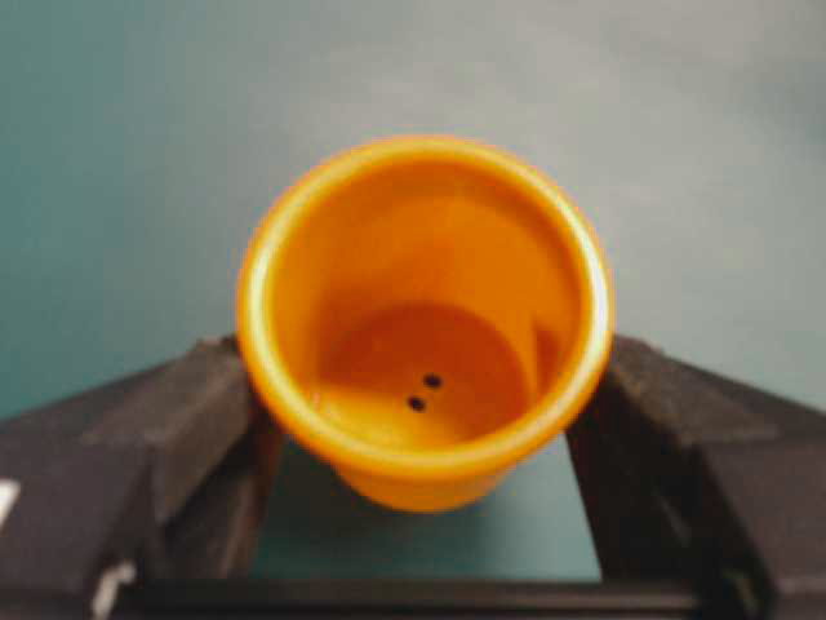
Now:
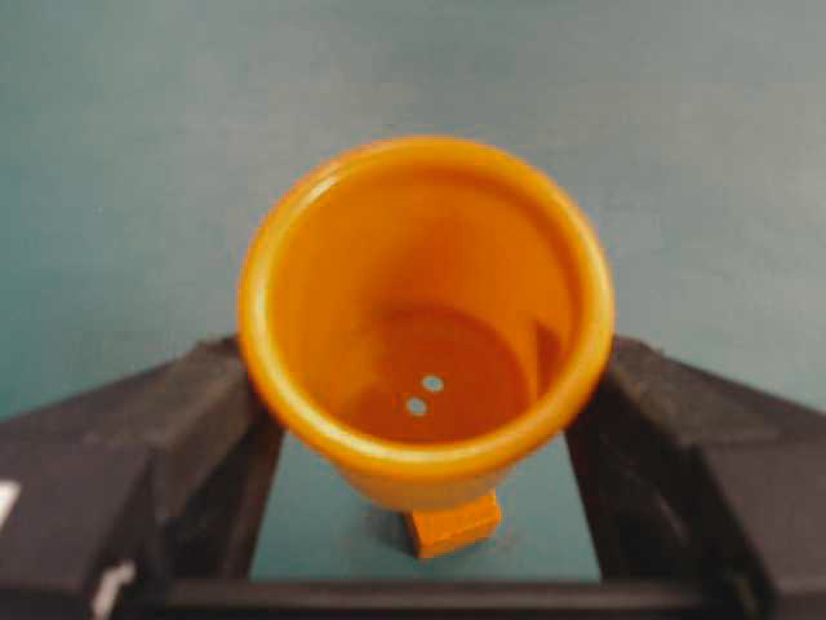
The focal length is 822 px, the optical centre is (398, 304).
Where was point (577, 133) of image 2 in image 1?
out of view
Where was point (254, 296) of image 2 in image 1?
moved
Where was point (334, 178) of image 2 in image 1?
moved
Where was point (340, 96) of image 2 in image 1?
out of view
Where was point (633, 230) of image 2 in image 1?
out of view
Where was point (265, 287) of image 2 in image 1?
moved
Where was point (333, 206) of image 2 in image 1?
moved
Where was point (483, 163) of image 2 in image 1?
moved
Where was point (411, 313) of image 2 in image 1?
moved
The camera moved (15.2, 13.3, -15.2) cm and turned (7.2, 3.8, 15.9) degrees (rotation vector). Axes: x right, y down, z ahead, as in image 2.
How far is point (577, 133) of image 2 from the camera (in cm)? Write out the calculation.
Match in image 1: out of view, so can't triangulate
Depth ≈ 33.3 cm
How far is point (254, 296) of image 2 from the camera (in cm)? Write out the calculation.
Match in image 1: it moved, so can't triangulate
Depth ≈ 11.4 cm
